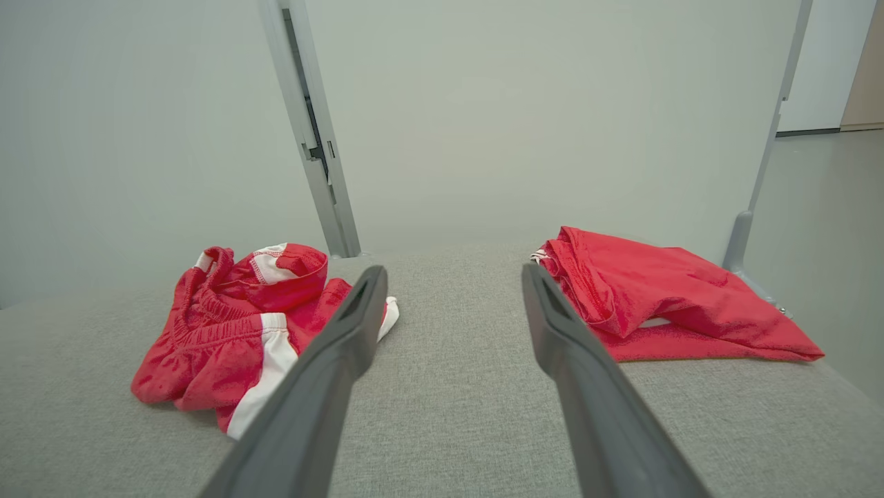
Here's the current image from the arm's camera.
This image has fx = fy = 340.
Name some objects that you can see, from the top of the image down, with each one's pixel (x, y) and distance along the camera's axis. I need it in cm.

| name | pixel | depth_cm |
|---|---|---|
| folded red cloth | [643, 301] | 28.3 |
| folded red cloth | [232, 333] | 25.2 |

